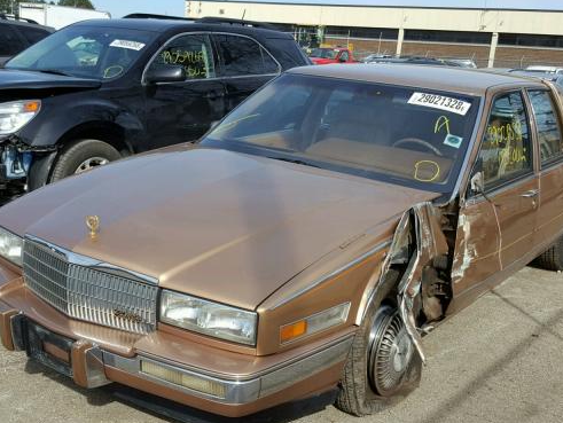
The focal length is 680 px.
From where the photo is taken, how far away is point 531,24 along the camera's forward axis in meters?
53.3

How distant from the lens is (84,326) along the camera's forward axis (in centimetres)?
293

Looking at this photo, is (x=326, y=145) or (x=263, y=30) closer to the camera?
(x=326, y=145)

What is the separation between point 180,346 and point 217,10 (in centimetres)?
6377

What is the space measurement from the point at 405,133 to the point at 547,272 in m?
2.67

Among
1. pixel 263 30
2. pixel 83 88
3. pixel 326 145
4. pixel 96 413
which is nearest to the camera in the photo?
pixel 96 413

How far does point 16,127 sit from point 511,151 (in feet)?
12.7

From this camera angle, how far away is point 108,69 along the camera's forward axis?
6.53 meters

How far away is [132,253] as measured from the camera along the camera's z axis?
2860 mm

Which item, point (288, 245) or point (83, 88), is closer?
point (288, 245)

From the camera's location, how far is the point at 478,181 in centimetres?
385

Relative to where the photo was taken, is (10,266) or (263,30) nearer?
(10,266)

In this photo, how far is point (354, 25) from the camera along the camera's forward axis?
60.5 meters

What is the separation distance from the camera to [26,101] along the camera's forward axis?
5747mm

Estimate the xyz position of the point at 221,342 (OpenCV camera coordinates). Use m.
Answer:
(-0.23, 0.51, 2.67)

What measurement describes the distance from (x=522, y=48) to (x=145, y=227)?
56590 millimetres

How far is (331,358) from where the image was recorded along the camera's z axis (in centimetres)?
283

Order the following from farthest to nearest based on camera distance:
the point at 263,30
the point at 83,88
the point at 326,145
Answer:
the point at 263,30 → the point at 83,88 → the point at 326,145

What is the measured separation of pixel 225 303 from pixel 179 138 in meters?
4.41

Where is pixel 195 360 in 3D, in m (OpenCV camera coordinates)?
(-0.33, 0.57, 2.62)

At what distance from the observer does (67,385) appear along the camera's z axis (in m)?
3.46

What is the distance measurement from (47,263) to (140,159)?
1179 mm

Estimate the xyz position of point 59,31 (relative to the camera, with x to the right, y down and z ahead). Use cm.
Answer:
(-238, -192, 737)
